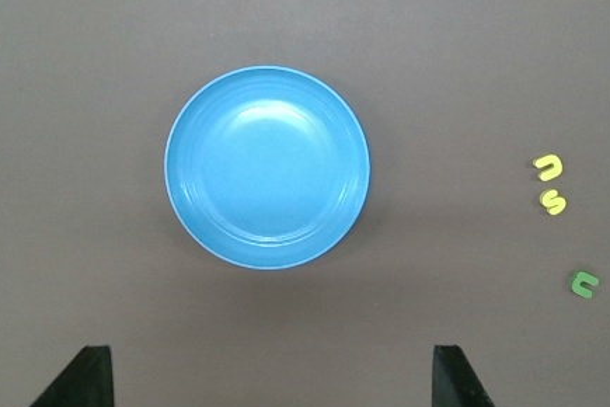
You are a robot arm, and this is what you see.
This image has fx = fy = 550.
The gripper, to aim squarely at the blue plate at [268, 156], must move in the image up.
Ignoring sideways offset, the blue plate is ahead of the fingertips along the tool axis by 38.1 cm.
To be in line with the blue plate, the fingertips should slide 3.0 cm left.
